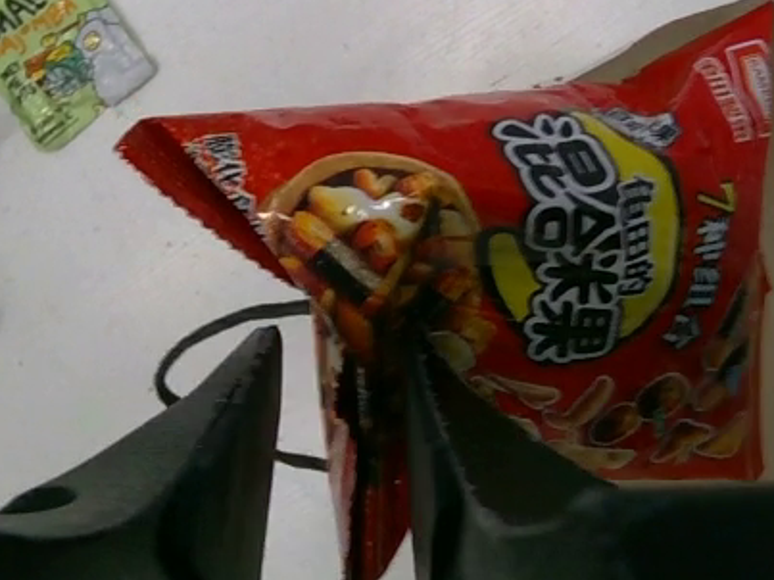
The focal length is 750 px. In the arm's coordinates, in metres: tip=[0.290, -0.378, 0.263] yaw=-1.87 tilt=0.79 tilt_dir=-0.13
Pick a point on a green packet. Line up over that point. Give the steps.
Green packet: pixel (33, 25)
Going straight down, the gripper lands at: (343, 333)
Error right in the image ≈ -0.227 m
Error up in the image ≈ 0.106 m
Image right, in the arm's axes = (cos(yaw), sin(yaw)) = (cos(-1.87), sin(-1.87)) = (-0.295, -0.956)
Image up, in the arm's axes = (-sin(yaw), cos(yaw)) = (0.956, -0.295)
Move = error right × image right + error up × image up = -0.227 × (-0.295, -0.956) + 0.106 × (0.956, -0.295) = (0.168, 0.186) m
Goal = tip + move = (0.290, -0.378) + (0.168, 0.186) = (0.458, -0.192) m
Distance to move = √(0.168² + 0.186²) = 0.251 m
Lined up to begin with (within 0.02 m)? 0.251 ≥ 0.02, so no
